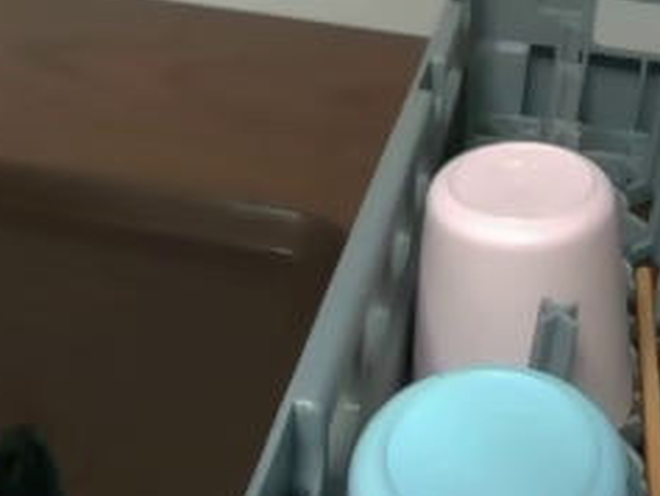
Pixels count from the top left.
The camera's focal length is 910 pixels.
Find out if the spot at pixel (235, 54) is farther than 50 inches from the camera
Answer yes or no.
no
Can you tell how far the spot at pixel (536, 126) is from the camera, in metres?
0.482
